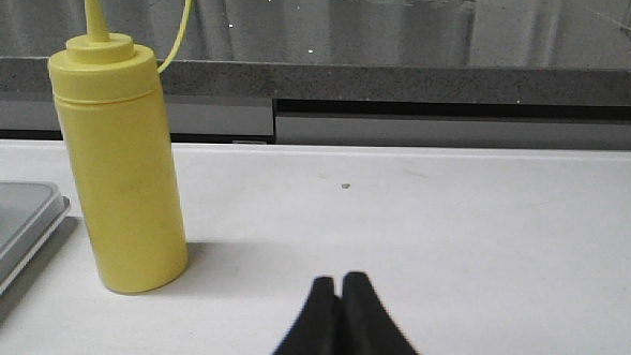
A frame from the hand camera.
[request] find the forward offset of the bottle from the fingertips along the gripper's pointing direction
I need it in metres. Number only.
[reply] 0.206
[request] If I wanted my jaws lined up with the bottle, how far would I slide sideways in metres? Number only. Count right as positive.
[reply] -0.139
